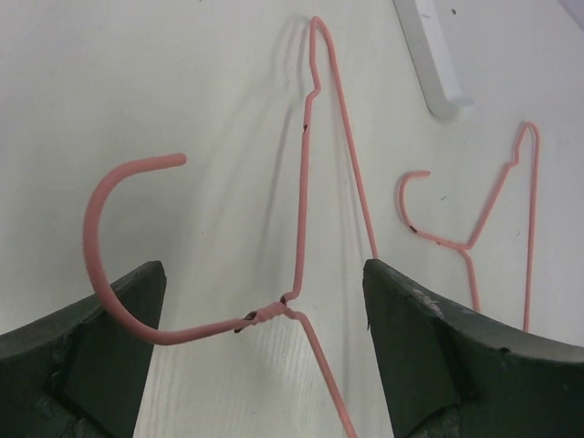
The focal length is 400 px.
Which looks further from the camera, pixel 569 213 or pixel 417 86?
pixel 569 213

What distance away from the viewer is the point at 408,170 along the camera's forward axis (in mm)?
344

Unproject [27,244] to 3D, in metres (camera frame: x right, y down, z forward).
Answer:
(-0.121, 0.011, 0.172)

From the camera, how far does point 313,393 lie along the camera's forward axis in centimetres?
25.7

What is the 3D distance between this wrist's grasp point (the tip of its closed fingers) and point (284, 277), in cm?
10.7

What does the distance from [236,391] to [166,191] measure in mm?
121

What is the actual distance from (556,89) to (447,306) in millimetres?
601

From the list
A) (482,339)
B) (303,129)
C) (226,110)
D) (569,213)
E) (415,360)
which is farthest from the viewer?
(569,213)

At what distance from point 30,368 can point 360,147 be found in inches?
11.02

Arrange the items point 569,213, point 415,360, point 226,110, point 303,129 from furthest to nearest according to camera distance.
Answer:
point 569,213, point 303,129, point 226,110, point 415,360

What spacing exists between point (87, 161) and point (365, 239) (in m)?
0.20

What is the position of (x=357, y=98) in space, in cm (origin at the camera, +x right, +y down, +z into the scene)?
(5.1, -9.6, 31.7)

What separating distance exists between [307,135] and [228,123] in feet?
0.21

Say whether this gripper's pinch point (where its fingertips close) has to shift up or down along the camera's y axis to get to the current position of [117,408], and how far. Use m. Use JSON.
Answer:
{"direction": "down", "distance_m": 0.030}

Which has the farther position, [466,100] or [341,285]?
[466,100]

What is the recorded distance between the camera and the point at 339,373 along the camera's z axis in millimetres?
272

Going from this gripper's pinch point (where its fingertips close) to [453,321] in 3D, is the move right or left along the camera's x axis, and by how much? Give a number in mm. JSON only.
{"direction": "right", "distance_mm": 47}

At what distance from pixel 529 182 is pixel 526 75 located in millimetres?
143

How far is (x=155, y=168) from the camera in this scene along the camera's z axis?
20.9 cm

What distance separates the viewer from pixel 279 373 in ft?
0.80

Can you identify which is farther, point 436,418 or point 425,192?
point 425,192

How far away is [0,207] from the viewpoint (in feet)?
0.55

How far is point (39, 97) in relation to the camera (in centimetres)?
18.2

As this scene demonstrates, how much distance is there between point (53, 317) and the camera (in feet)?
0.28

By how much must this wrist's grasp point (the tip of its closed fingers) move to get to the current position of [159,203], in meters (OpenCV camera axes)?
(-0.061, -0.027, 0.062)

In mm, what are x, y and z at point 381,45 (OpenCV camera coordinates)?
(77, -150, 345)

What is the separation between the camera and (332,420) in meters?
0.26
